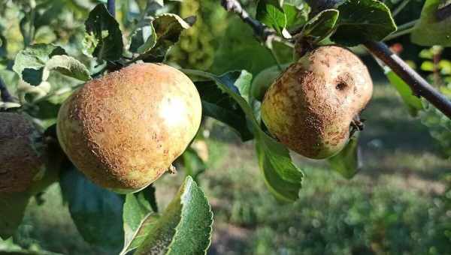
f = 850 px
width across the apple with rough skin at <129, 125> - 6.7 cm
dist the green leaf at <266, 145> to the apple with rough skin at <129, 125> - 9.9 cm
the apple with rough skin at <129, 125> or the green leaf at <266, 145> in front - The apple with rough skin
